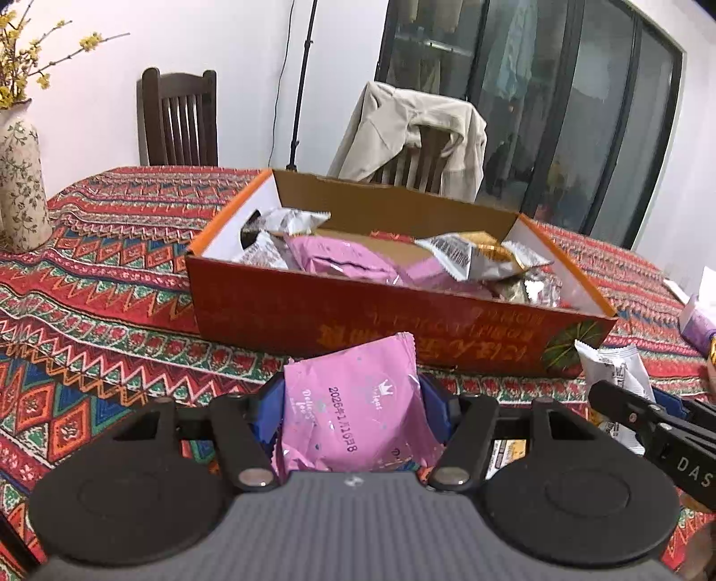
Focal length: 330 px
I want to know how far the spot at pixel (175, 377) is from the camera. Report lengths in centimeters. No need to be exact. It's roughly 19cm from the lens.
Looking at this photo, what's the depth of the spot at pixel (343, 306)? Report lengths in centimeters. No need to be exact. Its depth is about 20cm.
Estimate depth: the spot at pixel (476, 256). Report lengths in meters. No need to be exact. Somewhere near 0.24m.
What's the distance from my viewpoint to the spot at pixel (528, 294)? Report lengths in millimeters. The depth is 249mm.
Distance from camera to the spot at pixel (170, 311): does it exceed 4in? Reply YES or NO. YES
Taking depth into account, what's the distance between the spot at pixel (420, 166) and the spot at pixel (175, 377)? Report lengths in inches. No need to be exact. Around 48in, point to point.
